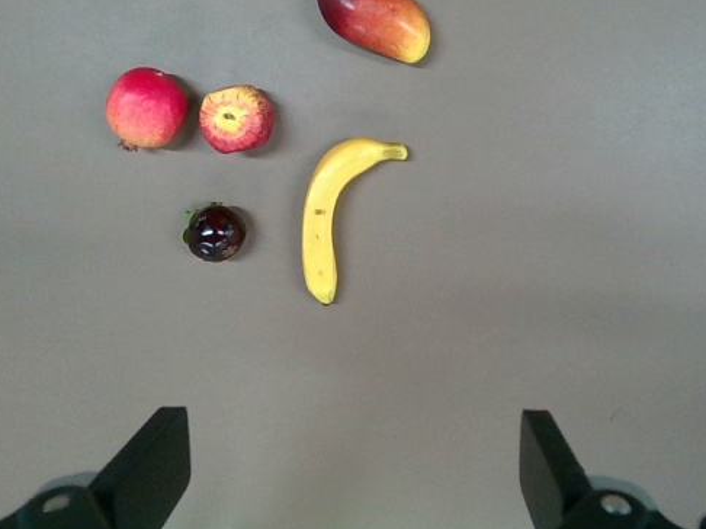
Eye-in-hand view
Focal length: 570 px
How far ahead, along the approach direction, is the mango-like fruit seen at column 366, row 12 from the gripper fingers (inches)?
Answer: About 15.2 in
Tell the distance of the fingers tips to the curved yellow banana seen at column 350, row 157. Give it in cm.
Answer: About 43.5 cm
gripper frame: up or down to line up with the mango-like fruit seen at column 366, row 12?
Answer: Up
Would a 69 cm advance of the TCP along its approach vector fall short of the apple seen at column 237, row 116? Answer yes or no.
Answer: No
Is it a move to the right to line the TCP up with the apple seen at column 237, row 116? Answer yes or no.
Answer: No
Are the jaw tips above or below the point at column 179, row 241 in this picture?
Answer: Below
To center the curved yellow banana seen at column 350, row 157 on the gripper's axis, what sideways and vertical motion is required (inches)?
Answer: Left 1.2 in / up 3.7 in
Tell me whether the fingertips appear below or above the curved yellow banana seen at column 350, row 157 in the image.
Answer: Below
